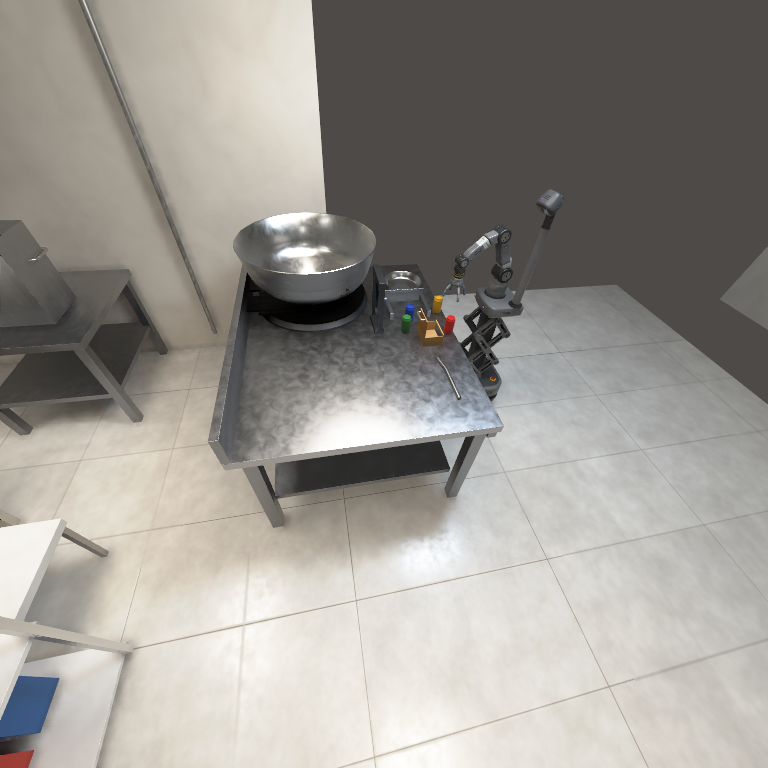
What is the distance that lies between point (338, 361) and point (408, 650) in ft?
5.190

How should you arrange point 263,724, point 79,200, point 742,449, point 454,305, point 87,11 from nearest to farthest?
point 263,724 < point 87,11 < point 79,200 < point 742,449 < point 454,305

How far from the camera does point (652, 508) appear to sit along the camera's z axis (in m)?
2.327

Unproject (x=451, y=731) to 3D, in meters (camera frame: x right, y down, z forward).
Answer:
(0.312, 1.607, 1.526)

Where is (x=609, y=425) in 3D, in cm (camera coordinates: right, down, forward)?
(192.8, 35.5, 282.2)

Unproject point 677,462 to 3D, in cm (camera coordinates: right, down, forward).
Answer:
(231.4, 61.9, 260.2)

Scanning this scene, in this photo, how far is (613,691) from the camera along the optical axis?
65.02 inches

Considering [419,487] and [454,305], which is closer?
[419,487]

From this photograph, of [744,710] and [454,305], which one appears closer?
[744,710]

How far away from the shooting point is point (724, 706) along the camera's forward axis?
1.635m

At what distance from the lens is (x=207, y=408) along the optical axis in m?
2.718

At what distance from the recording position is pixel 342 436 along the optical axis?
5.149ft

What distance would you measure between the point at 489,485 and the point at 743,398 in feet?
9.256

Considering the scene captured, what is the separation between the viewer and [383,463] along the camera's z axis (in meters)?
2.099

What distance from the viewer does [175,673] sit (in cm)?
161.1

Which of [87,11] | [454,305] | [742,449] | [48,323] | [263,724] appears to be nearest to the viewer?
[263,724]

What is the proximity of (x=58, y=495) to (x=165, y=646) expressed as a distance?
1.289 meters

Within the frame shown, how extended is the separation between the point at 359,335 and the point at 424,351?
1.393 feet

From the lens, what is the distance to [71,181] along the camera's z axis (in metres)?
2.121

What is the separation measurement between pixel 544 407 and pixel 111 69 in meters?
3.635

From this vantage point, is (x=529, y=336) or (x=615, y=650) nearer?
(x=615, y=650)

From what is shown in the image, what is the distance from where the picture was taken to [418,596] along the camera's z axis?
6.190 ft

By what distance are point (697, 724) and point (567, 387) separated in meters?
2.223
